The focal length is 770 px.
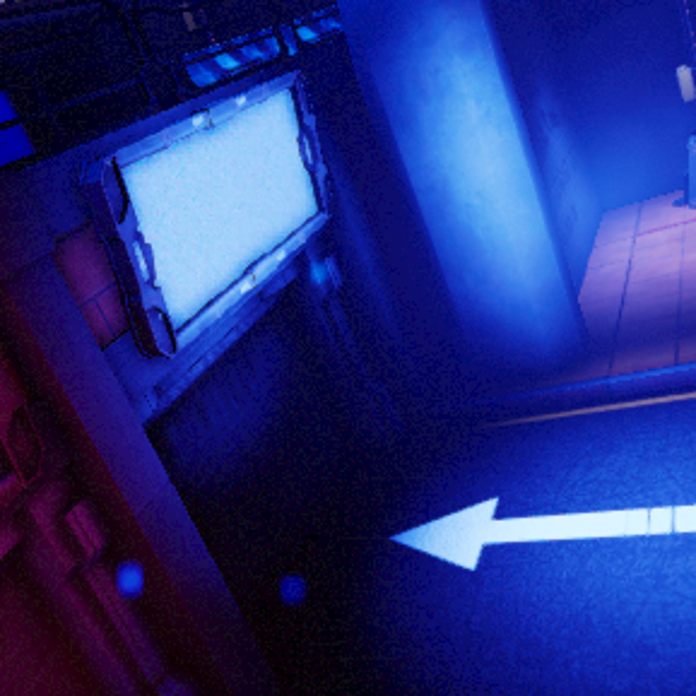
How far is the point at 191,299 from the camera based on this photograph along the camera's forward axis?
6.37 m

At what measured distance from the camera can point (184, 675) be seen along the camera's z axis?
6.00 m

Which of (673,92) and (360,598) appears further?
(673,92)

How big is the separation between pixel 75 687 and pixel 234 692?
1260 millimetres

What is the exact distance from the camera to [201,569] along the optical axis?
589 centimetres

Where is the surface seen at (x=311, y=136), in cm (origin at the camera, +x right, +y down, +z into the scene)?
(-46, -225, 854)

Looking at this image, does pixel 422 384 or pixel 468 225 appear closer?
pixel 468 225

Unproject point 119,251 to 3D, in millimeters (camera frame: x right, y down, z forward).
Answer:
(-1710, -696, 5545)

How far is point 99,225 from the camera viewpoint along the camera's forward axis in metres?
5.46

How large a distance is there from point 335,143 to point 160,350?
15.6 ft

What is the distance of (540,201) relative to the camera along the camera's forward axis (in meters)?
9.65

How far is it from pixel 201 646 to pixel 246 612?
192 cm

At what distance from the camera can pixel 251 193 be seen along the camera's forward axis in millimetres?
7397

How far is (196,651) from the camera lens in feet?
19.2

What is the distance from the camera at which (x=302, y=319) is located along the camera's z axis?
9761 mm

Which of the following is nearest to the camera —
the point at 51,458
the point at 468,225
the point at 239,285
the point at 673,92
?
the point at 51,458

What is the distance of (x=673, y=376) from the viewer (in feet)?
29.8

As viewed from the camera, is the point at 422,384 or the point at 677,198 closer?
the point at 422,384

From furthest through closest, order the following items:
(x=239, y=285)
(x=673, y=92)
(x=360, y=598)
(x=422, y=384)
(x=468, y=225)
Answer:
1. (x=673, y=92)
2. (x=422, y=384)
3. (x=468, y=225)
4. (x=360, y=598)
5. (x=239, y=285)

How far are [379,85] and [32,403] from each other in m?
5.88

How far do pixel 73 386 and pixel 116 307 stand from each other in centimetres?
114

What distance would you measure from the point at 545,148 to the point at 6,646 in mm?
10019

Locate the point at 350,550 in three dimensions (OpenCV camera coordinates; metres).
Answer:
(-0.02, 2.23, 8.35)
